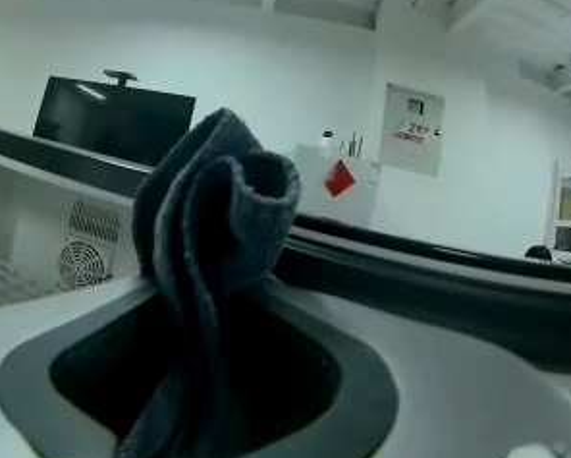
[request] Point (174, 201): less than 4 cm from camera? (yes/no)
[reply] No
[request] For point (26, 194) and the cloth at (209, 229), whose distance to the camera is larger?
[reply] point (26, 194)
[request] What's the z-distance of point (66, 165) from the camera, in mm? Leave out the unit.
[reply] 178
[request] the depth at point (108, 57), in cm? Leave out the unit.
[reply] 189.2
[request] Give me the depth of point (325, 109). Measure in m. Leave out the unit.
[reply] 2.163
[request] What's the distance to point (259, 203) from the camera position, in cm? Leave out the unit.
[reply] 7.8
